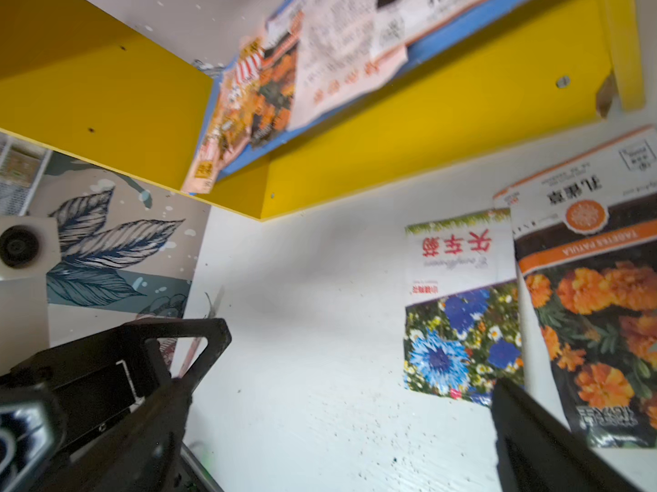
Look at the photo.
**Question:** Should the hand be moved left or right to match up with the sunflower-shop seed bag at [652, 305]?
**Answer:** right

**Question:** How far away along the pointing direction is the sunflower-shop seed bag at [652, 305] from the gripper fingertips? In inches, please.
**Answer:** 3.3

